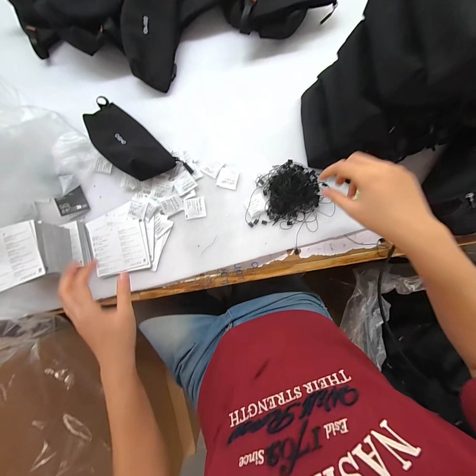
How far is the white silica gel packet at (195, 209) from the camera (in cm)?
42.1
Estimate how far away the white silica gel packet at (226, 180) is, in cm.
42.6
